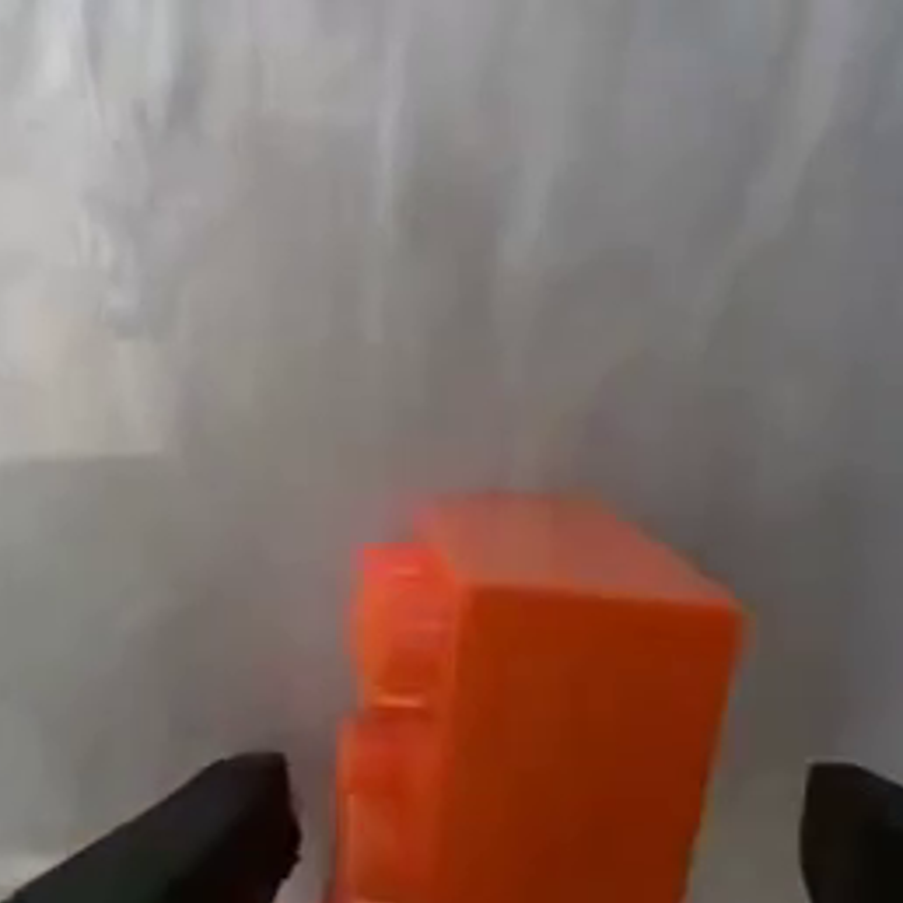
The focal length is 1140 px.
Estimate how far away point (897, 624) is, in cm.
12.1
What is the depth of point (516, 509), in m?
0.105
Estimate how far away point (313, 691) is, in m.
0.115
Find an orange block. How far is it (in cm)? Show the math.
Location: (533, 894)
Endpoints: (337, 860), (682, 894)
Apparent span = √((682 − 337)² + (894 − 860)²) = 347 px
Actual span ≈ 2.6 cm
Distance from the camera = focal length × actual span ÷ apparent span = 1140 × 2.6 ÷ 347 = 8.5 cm
